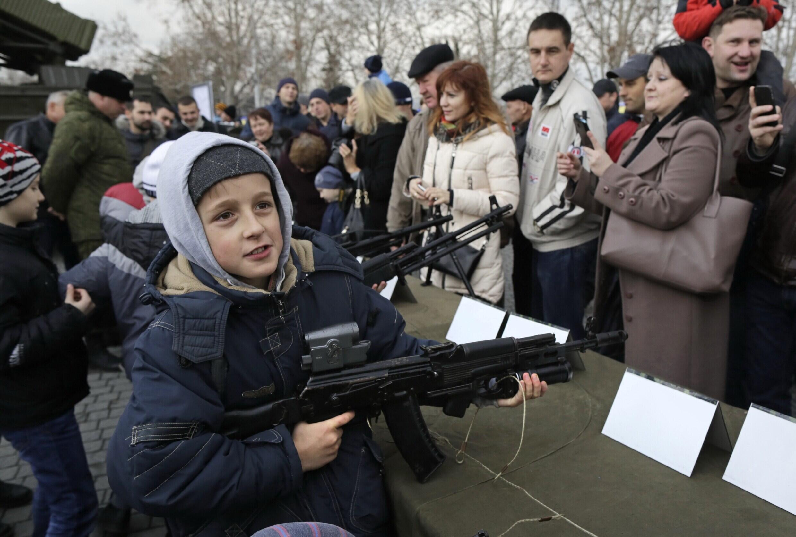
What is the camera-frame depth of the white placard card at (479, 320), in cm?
236.7
